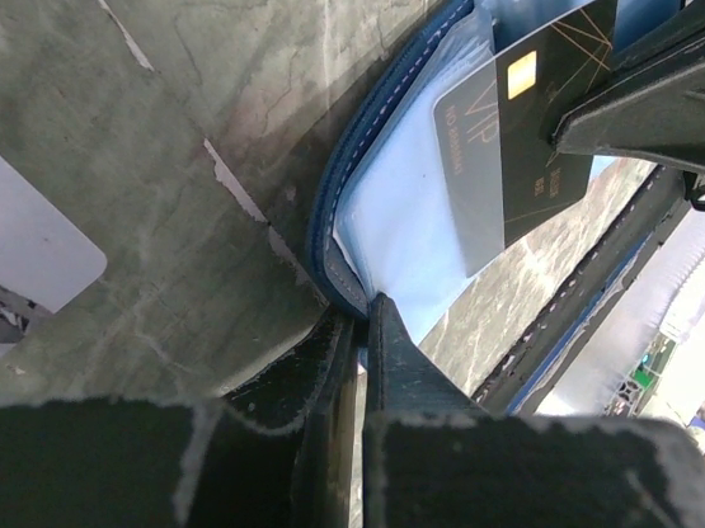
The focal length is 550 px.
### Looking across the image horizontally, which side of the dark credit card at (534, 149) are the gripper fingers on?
Left.

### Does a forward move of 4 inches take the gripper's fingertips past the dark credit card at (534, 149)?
Yes.

